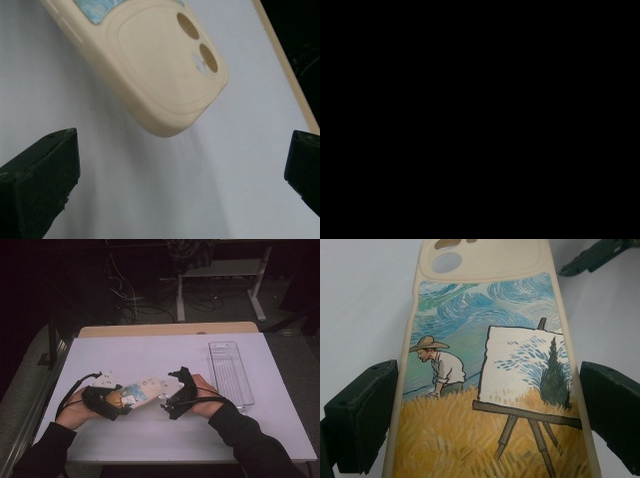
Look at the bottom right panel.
The distance separating the cream phone case near (492, 388) and pixel (606, 337) is roughly 0.172 m.
The camera is separated from the cream phone case near (492, 388) by 0.083 m.
The range from the camera to pixel (447, 368) is 0.087 m.
The range from the camera to pixel (596, 405) is 0.082 m.
The z-distance from the camera to pixel (521, 320) is 0.093 m.
